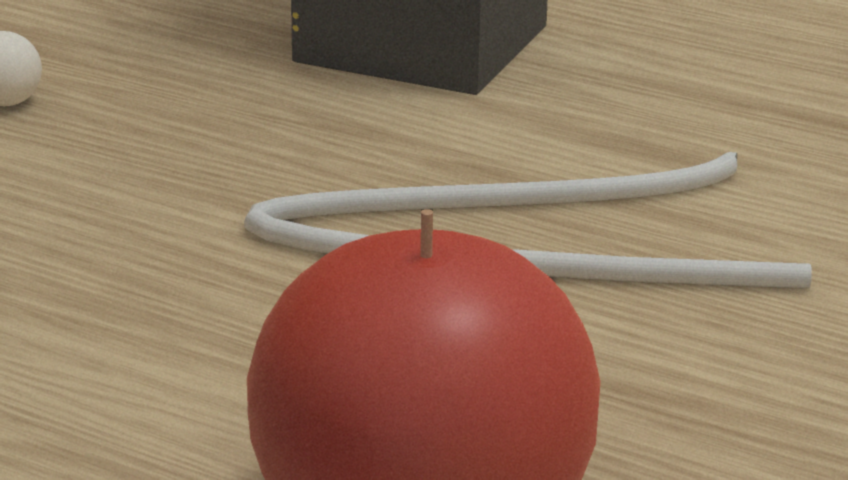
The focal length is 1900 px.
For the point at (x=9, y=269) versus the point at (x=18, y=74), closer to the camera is the point at (x=9, y=269).
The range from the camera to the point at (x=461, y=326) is 38.2 cm.
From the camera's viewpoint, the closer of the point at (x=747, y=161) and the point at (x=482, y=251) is the point at (x=482, y=251).
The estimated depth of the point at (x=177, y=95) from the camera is 64.6 cm.
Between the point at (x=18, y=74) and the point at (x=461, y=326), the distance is 28.6 cm.
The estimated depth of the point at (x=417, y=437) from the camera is 37.6 cm.
